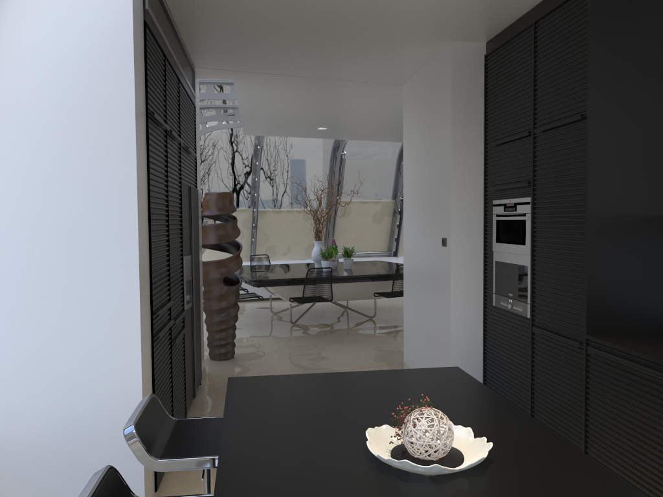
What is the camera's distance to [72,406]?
2768 mm

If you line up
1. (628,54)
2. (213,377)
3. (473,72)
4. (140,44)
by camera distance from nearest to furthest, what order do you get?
(140,44)
(628,54)
(473,72)
(213,377)

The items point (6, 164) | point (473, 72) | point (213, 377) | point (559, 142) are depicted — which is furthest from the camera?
point (213, 377)

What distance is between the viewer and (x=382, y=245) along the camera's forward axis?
40.0 feet

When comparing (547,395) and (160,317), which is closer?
(160,317)

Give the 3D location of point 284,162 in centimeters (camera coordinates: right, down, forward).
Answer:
(-89, -164, 1089)

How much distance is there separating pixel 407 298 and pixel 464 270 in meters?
1.40

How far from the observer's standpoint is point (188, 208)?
458 cm

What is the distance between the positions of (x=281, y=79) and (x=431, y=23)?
1.97 m

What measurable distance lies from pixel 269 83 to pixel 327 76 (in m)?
0.65

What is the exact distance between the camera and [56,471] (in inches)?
109

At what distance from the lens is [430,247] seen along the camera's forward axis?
5105 mm

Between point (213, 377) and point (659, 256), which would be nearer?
point (659, 256)

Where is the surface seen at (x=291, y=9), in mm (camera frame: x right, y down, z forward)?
(-266, -1576, 3781)

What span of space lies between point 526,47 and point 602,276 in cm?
166

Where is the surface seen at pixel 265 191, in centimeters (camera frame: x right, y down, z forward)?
(-125, -108, 1095)

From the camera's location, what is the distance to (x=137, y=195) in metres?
2.77

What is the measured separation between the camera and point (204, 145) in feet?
33.5

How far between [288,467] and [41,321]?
1.77 metres

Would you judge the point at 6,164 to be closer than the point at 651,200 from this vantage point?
Yes

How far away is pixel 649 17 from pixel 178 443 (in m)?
3.25

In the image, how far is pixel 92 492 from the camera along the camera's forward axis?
1397 mm

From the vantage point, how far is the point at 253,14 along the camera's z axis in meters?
3.87
